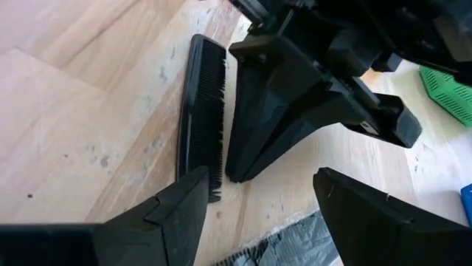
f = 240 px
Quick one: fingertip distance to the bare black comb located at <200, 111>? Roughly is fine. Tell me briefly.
Around 64 millimetres, I'd say.
